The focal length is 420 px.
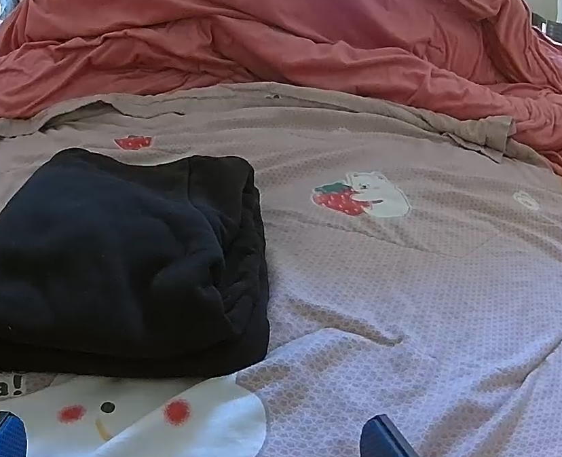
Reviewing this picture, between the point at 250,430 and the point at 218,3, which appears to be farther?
the point at 218,3

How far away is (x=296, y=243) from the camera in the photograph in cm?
33.0

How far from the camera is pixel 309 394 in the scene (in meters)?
0.198

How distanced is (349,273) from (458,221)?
0.153 m

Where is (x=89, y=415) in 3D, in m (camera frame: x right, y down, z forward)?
(-0.095, 0.093, 0.179)

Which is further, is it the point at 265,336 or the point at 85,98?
the point at 85,98

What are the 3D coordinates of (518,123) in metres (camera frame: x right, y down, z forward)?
(0.394, -0.184, 0.589)

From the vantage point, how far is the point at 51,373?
0.650ft

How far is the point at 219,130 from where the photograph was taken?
0.550m

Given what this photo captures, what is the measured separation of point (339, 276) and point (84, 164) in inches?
9.33

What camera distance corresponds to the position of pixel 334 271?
0.296 m

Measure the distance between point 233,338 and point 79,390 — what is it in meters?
0.090

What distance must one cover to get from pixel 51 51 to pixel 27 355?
2.201 feet

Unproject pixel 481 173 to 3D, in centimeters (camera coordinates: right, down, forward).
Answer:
(25.4, -7.7, 47.9)

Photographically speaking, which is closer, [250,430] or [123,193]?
[250,430]

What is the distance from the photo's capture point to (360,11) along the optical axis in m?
0.677

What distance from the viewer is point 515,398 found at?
19.8 cm

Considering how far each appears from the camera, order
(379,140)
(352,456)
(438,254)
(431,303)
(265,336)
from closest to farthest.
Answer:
(352,456) → (265,336) → (431,303) → (438,254) → (379,140)

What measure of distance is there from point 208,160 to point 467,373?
25.8cm

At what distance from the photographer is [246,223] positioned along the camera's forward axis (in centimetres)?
28.8

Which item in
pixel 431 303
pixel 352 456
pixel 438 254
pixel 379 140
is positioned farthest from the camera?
pixel 379 140

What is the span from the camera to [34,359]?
19.3 centimetres
